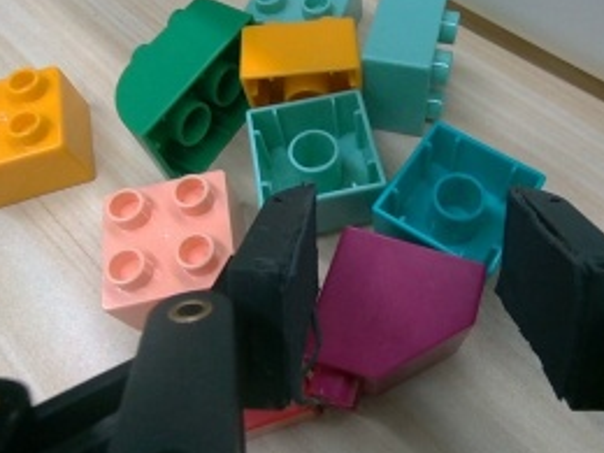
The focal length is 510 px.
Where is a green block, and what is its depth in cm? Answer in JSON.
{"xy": [184, 87], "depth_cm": 13.0}
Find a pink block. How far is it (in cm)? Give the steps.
Location: (168, 242)
Edge pixels: (103, 263), (233, 237)
Apparent size = sqrt((233 - 103)**2 + (263 - 237)**2) = 133 px
True size ~ 3.0 cm
Distance = focal length * true size / apparent size = 510 * 3.0 / 133 = 11.5 cm
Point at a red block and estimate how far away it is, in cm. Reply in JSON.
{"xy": [324, 391], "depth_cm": 9.1}
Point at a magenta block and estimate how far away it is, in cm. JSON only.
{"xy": [393, 305], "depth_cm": 9.5}
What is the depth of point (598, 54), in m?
0.148
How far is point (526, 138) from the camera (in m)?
0.157
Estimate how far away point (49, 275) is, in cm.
13.9
